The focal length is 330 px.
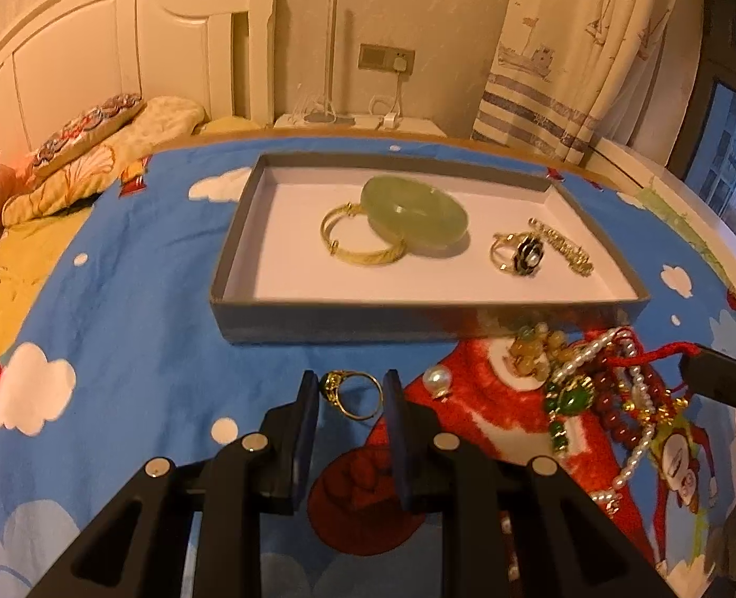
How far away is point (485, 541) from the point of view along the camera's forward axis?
4.6 cm

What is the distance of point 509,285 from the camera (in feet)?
0.676

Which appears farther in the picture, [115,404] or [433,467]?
[115,404]

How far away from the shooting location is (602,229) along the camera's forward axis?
22.9 centimetres

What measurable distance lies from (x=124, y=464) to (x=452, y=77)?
3.905 feet

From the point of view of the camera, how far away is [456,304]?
14.8cm

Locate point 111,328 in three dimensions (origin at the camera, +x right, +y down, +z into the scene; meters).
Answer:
(-0.148, 0.017, 0.145)

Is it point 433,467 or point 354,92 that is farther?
point 354,92

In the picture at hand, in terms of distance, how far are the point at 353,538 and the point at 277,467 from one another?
0.060 metres

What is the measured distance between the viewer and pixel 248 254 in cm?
18.8

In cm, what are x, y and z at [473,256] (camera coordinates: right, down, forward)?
(7.5, -3.0, 22.2)

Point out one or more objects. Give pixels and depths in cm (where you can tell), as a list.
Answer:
- shallow grey tray (226, 250): 15.7 cm
- gold brooch (562, 247): 24.1 cm
- gold ring (353, 395)
- blue cartoon bedcover (142, 292): 16.5 cm
- gold bangle (353, 250)
- black flower ring (525, 255)

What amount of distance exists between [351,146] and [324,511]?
328mm

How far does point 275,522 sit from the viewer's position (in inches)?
3.96

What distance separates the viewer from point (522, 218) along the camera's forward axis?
0.274 meters

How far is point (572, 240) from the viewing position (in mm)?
265

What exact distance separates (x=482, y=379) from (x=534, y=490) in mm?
100

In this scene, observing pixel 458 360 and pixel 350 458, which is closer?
pixel 350 458
